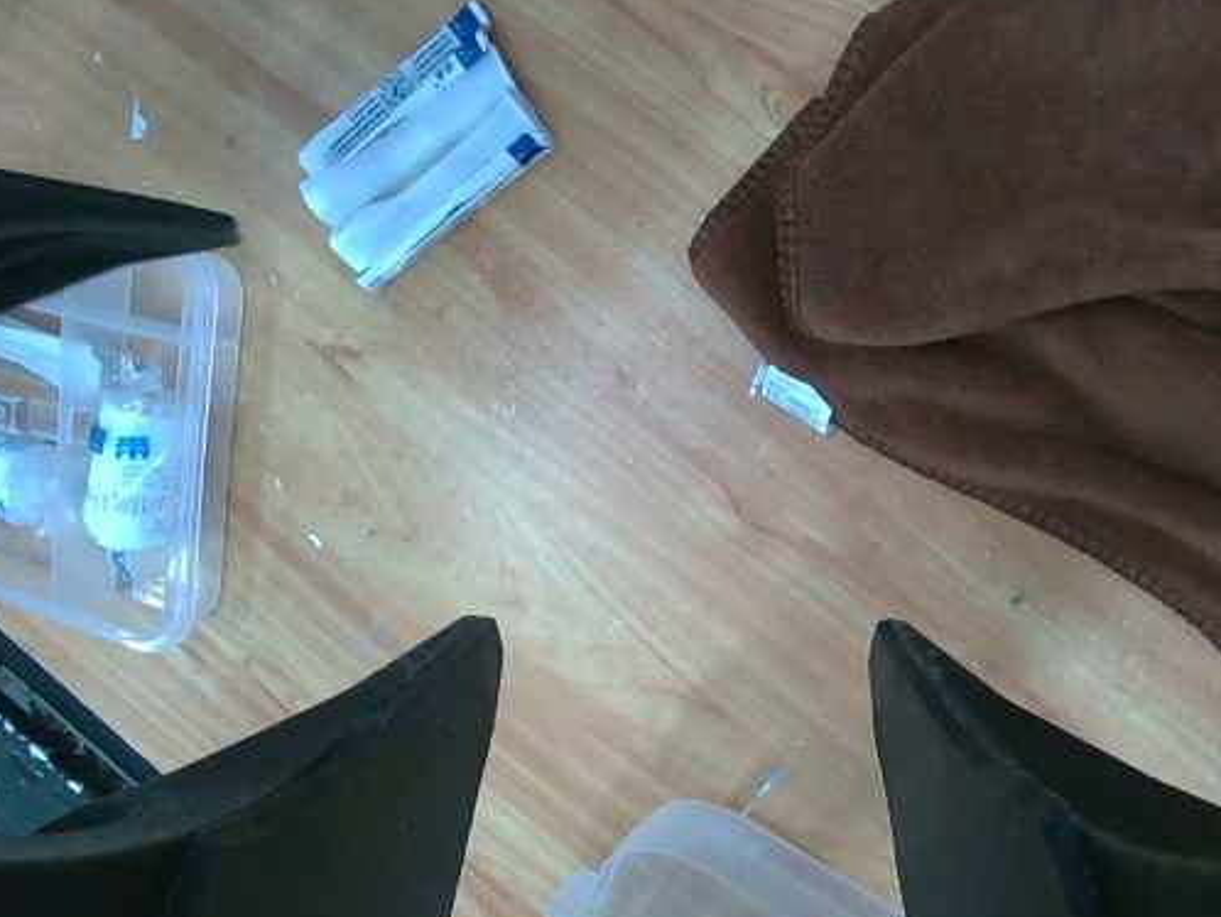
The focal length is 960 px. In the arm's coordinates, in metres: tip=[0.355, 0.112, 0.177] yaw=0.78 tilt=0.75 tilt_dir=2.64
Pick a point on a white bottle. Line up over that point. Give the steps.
White bottle: pixel (3, 474)
Where the gripper would land: (834, 503)
Offset right in the image ≈ -0.312 m
Offset up in the image ≈ 0.003 m
Image right, in the arm's axes = (cos(yaw), sin(yaw)) = (cos(0.78), sin(0.78)) = (0.711, 0.703)
Image up, in the arm's axes = (-sin(yaw), cos(yaw)) = (-0.703, 0.711)
Move = offset right × image right + offset up × image up = -0.312 × (0.711, 0.703) + 0.003 × (-0.703, 0.711) = (-0.224, -0.217) m
Target = tip + move = (0.355, 0.112) + (-0.224, -0.217) = (0.131, -0.105) m
Length of the move = √((-0.224)² + (-0.217)²) = 0.312 m
Lined up to begin with (within 0.02 m)? 0.312 ≥ 0.02, so no
